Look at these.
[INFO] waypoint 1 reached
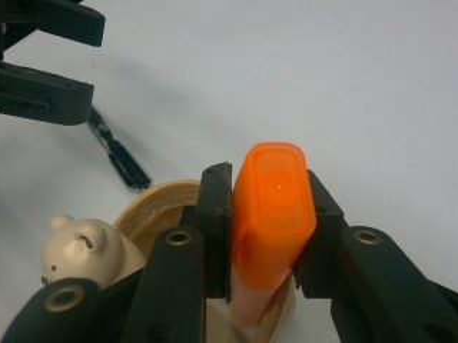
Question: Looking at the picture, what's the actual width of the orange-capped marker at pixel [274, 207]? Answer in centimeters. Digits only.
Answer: 1.9

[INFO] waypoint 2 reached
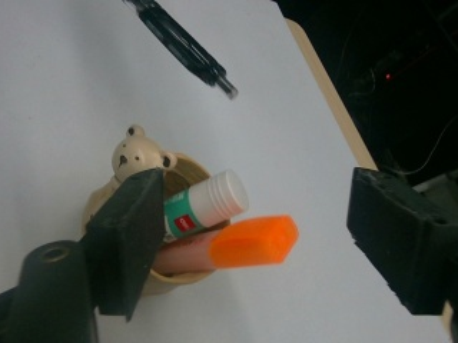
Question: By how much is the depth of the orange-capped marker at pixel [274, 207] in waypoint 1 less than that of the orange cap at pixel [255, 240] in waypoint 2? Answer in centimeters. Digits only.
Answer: 6.7

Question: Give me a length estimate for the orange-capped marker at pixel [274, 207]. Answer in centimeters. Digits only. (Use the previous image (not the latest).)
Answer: 4.3

